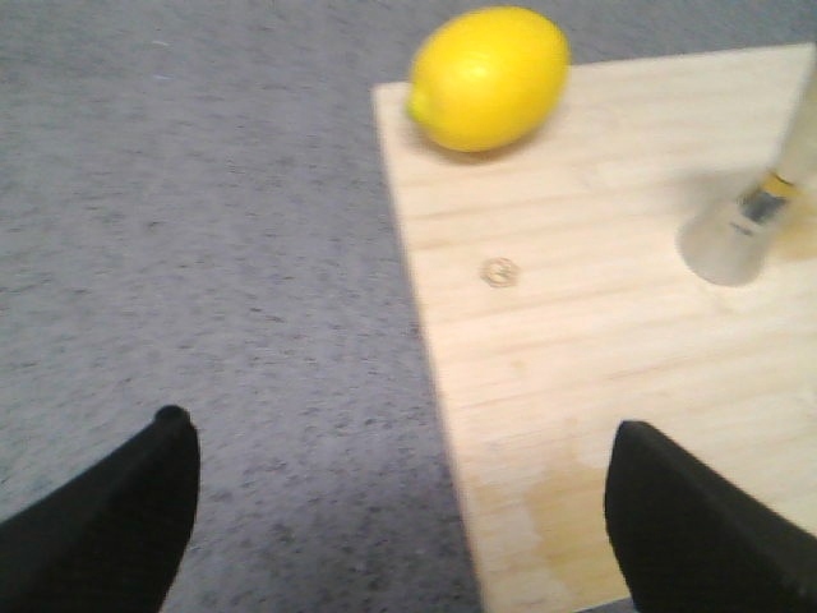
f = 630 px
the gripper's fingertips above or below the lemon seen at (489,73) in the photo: Below.
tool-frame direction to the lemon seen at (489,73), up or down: Up.
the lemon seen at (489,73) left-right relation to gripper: Right.
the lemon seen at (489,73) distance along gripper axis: 0.20 meters.
